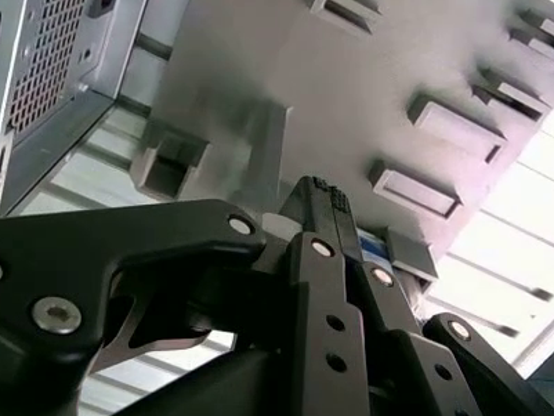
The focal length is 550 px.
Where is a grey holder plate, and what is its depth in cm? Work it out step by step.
Pixel: (417, 62)
Edges: (181, 30), (545, 116)
Apparent span = sqrt((545 - 181)**2 + (116 - 30)**2) = 374 px
Actual span ~ 21.0 cm
Depth = focal length * actual span / apparent span = 550 * 21.0 / 374 = 30.9 cm
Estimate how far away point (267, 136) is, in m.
0.287
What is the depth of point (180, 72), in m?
0.320
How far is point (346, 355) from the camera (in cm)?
8.8
